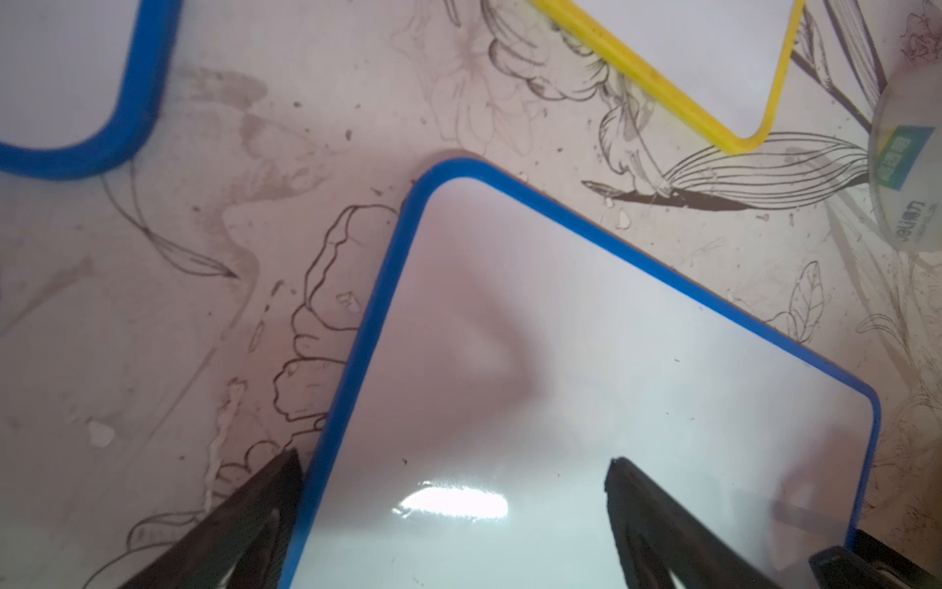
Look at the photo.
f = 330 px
### The blue-framed whiteboard at (86, 54) — how far ahead of the fingertips along the approach axis?
A. 4.6 centimetres B. 7.6 centimetres C. 2.9 centimetres
C. 2.9 centimetres

### Give me the side offset to the blue-framed whiteboard at (86, 54), measured from the fingertips.
A. right by 8.5 centimetres B. left by 8.5 centimetres
B. left by 8.5 centimetres

### Up or down relative to the camera picture to get the arm pointing at the blue-framed whiteboard at (86, 54)?
A. down B. up
B. up

